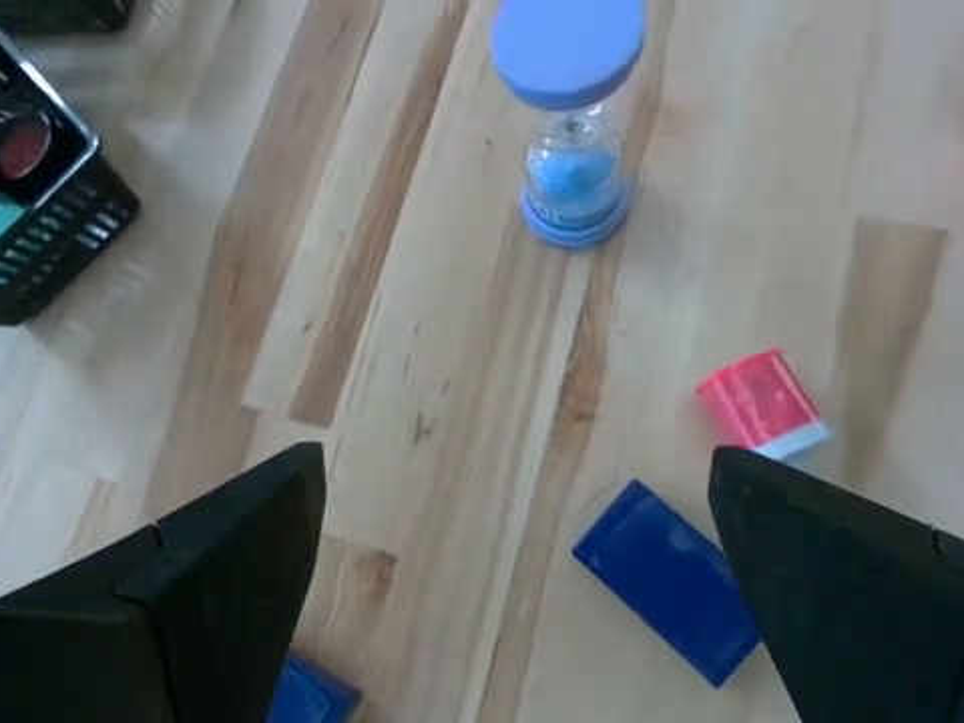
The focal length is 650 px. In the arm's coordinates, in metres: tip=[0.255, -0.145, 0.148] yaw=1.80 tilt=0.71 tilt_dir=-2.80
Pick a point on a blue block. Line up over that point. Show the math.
Blue block: at (667, 579)
Going straight down, the gripper lands at: (520, 549)
Gap right in the picture ≈ 0.049 m
Gap up in the picture ≈ -0.011 m
Picture right, in the arm's axes = (cos(yaw), sin(yaw)) = (cos(1.80), sin(1.80)) = (-0.227, 0.974)
Picture up, in the arm's axes = (-sin(yaw), cos(yaw)) = (-0.974, -0.227)
Move = gap right × picture right + gap up × picture up = 0.049 × (-0.227, 0.974) + (-0.011) × (-0.974, -0.227) = (0.000, 0.050) m
Goal = tip + move = (0.255, -0.145) + (0.000, 0.050) = (0.255, -0.095) m
Length of the move = √(0.000² + 0.050²) = 0.050 m
Lined up already (within 0.02 m)? 0.050 ≥ 0.02, so no
